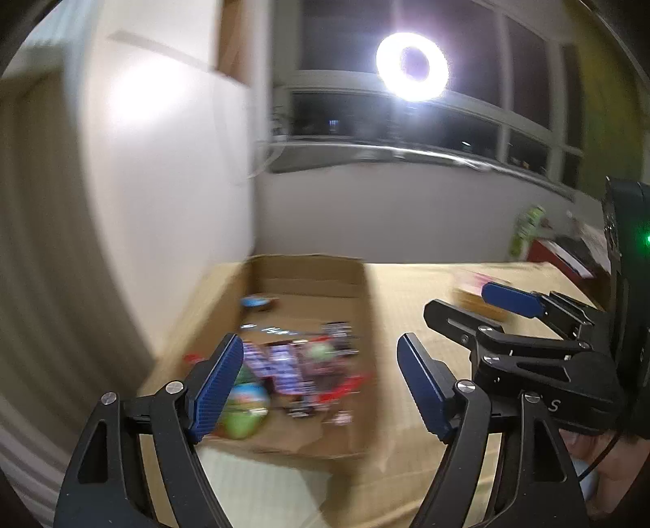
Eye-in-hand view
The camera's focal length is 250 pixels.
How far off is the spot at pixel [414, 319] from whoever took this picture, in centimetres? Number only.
32.3
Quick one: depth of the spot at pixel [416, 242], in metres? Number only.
0.893
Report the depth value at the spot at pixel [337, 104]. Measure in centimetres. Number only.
126.4
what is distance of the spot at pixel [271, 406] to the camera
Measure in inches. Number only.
7.9
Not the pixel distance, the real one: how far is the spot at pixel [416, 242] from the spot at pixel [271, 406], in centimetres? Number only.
83.5
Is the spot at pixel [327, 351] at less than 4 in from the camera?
no
